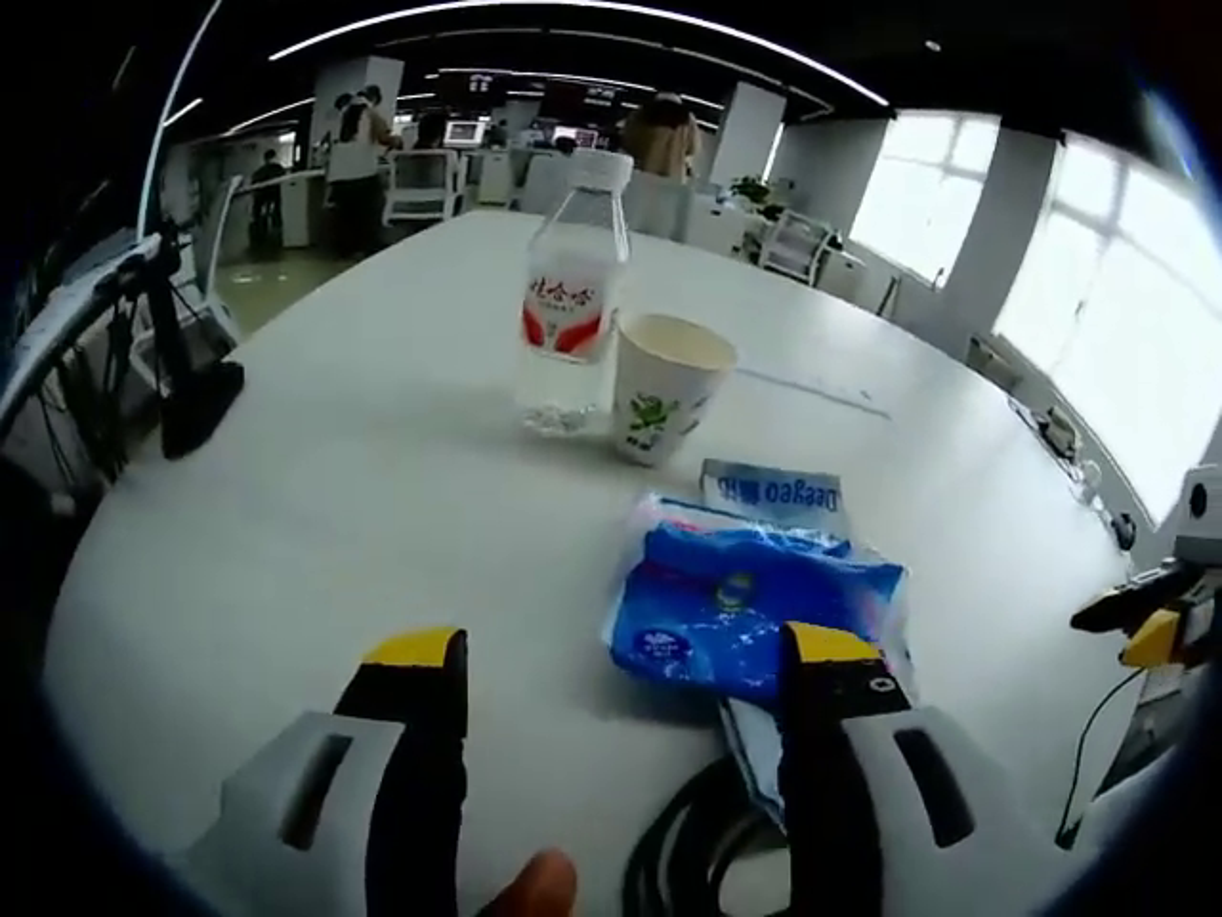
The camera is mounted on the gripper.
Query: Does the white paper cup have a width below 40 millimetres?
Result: no
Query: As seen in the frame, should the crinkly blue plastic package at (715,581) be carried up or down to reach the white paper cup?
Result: up
